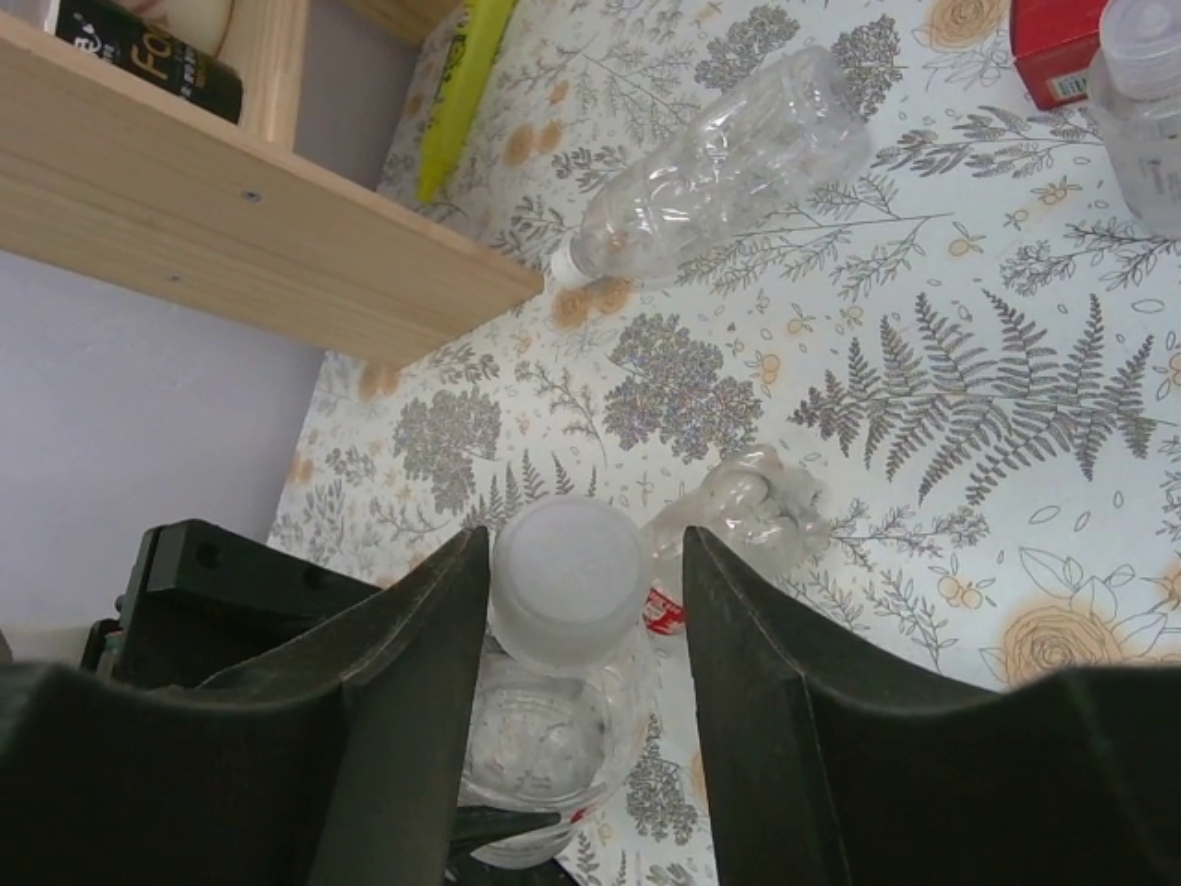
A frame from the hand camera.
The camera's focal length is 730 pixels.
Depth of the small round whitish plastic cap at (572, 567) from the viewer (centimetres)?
That's 13.7 cm.
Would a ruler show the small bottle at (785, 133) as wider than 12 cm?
no
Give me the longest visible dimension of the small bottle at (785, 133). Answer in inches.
Approximately 8.0 in.
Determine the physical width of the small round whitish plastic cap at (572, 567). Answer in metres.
About 0.030 m across.
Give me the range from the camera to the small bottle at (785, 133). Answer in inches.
It's roughly 15.6 in from the lens.
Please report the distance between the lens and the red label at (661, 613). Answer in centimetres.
37.1 cm from the camera.
